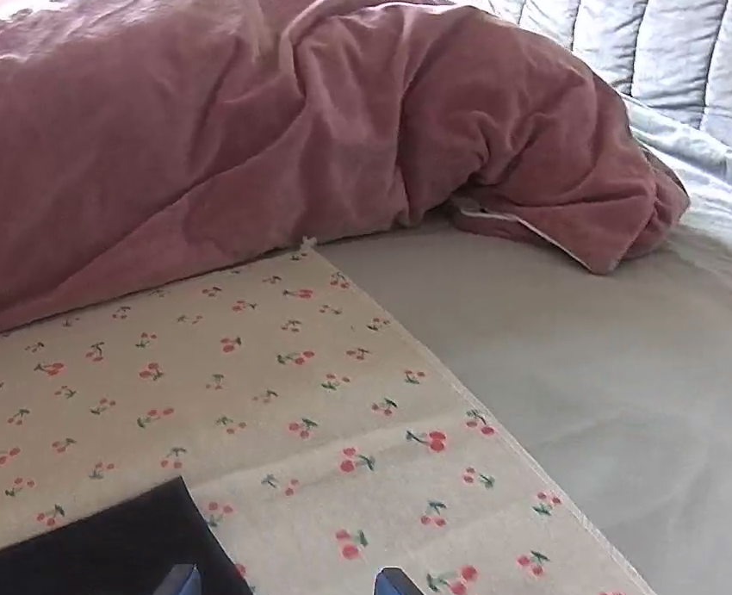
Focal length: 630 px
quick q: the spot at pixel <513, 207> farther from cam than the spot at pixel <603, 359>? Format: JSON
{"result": true}
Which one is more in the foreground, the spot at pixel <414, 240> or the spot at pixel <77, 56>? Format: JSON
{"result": "spot at pixel <77, 56>"}
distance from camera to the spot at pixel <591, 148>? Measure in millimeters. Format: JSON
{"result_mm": 432}
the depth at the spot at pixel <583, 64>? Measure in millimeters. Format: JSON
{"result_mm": 455}
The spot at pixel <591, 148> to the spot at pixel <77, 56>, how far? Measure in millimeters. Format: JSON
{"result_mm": 340}
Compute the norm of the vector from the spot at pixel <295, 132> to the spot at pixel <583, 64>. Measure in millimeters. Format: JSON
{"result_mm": 233}
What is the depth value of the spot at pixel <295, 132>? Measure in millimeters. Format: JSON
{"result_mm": 390}
